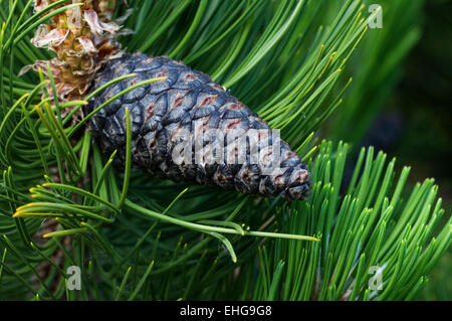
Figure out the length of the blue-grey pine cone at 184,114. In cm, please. 7.2 cm
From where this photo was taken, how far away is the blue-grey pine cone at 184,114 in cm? 25.4 cm
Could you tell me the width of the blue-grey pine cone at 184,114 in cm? 3.3 cm
